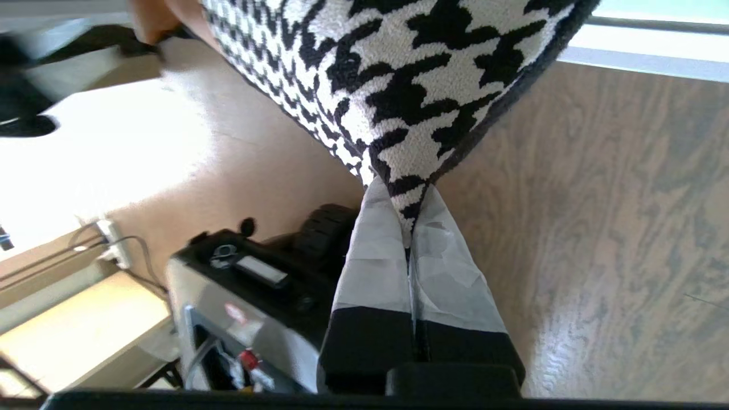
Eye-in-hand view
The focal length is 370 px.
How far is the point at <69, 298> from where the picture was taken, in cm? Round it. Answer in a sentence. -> It's 149 cm away.
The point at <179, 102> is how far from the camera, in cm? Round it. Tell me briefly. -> 72 cm.
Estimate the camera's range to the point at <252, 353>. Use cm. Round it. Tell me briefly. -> About 47 cm.
